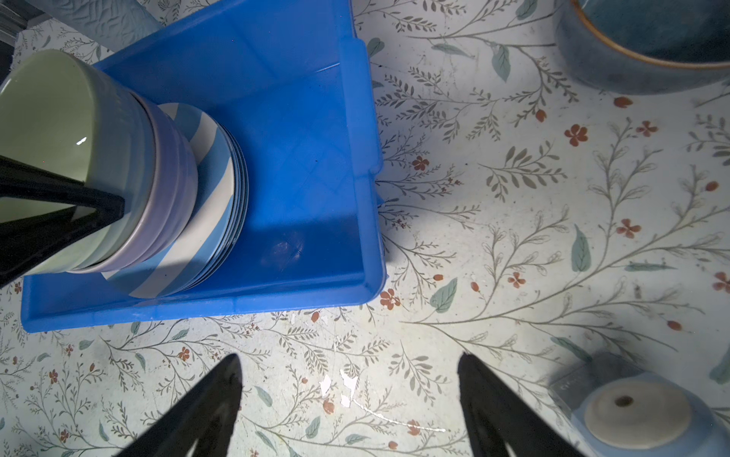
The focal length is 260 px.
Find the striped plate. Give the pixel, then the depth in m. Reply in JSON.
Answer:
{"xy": [209, 158], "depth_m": 0.272}

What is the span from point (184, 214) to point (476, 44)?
1.031ft

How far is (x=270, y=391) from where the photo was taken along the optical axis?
10.66 inches

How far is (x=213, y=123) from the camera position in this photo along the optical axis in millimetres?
271

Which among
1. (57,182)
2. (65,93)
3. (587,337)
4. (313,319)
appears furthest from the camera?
(313,319)

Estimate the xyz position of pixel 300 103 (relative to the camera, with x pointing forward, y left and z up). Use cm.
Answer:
(29.4, 5.9, 12.7)

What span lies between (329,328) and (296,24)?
27.2 centimetres

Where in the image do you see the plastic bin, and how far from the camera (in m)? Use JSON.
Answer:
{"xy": [316, 118], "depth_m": 0.285}

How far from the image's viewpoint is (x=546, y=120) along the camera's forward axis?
0.223 metres

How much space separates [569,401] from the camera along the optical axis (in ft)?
0.563

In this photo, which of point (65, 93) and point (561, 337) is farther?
point (561, 337)

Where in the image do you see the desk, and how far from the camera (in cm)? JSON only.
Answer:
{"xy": [513, 237], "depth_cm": 22.0}

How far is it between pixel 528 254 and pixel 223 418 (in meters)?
0.235

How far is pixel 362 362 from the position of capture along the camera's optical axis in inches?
9.70

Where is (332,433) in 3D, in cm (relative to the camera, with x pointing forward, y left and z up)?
(24.7, 1.8, -19.0)

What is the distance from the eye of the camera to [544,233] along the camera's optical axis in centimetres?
21.4

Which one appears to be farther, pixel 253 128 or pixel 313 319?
pixel 253 128

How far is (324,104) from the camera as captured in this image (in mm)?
284

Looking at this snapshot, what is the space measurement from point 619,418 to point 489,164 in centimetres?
17.6

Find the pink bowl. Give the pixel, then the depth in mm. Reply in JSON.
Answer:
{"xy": [169, 189], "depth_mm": 211}

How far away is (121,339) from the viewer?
34.1 centimetres
